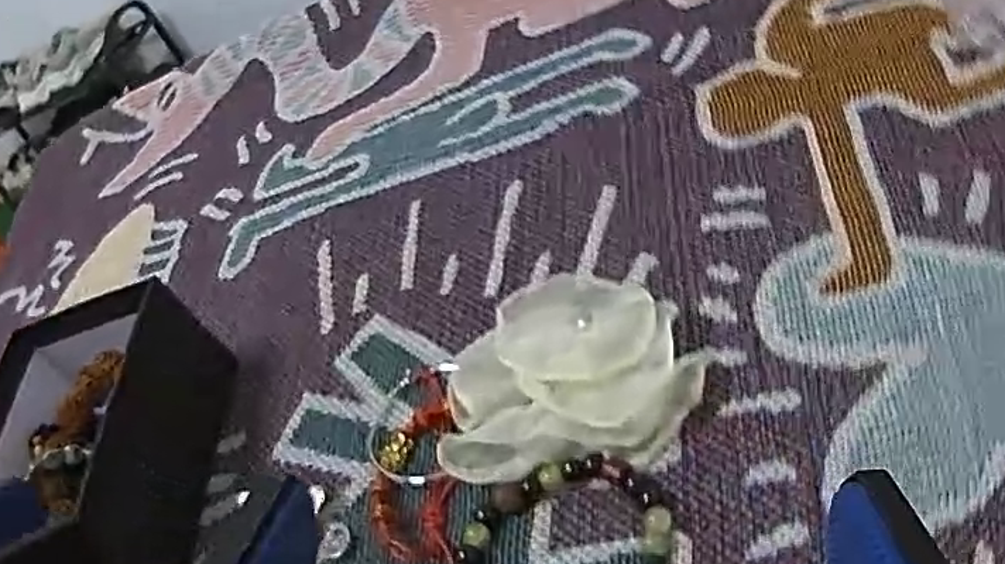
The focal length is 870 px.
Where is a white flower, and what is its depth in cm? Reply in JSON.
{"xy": [573, 370], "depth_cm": 26.5}
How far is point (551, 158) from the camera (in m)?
0.376
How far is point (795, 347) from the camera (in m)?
0.268
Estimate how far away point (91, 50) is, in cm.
173.7
